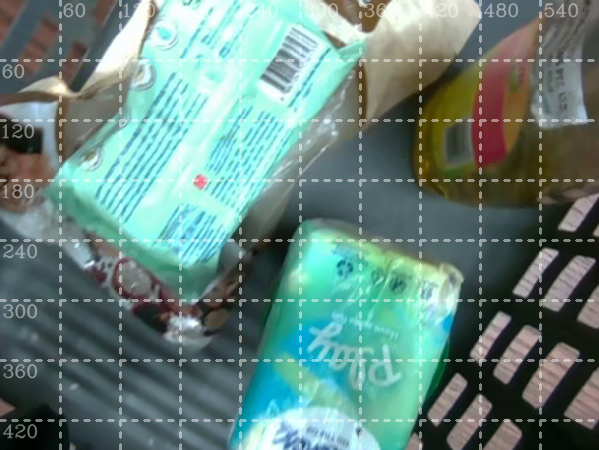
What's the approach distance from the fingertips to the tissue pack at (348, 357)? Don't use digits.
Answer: thirty millimetres
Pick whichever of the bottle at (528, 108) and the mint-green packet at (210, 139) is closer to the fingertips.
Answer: the bottle
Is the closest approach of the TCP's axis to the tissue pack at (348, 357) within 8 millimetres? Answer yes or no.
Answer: no
